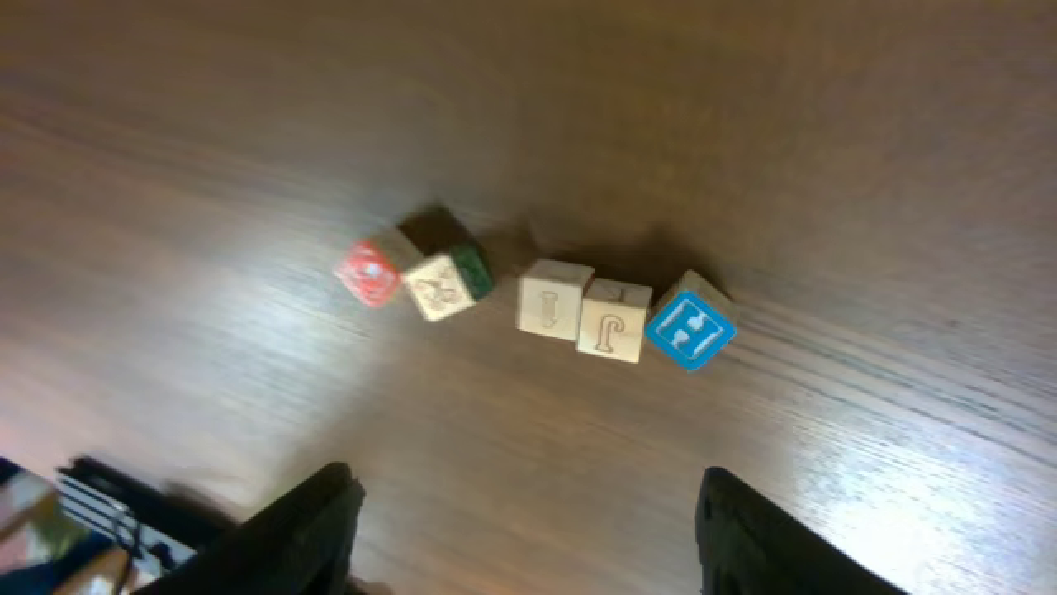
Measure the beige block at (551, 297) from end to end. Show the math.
Real size ≈ 3.7 cm
Edges: (543, 335), (559, 262)
Size in the image = √((559 - 543)² + (335 - 262)²) = 75 px
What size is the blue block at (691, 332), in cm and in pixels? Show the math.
Real size ≈ 2.9 cm
Edges: (664, 309), (716, 353)
Size in the image = √((716 - 664)² + (353 - 309)²) = 68 px
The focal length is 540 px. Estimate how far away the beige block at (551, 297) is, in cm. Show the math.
Distance from the camera = focal length × real size / size in the image = 540 × 3.7 / 75 = 26.6 cm
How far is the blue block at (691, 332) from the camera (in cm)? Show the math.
Distance from the camera = focal length × real size / size in the image = 540 × 2.9 / 68 = 23.0 cm
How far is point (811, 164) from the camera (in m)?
0.225
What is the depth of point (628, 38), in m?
0.231
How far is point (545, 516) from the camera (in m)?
0.346
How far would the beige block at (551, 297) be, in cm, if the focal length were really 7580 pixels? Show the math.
Distance from the camera = focal length × real size / size in the image = 7580 × 3.7 / 75 = 373.9 cm
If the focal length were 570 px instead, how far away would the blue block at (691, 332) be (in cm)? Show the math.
Distance from the camera = focal length × real size / size in the image = 570 × 2.9 / 68 = 24.3 cm
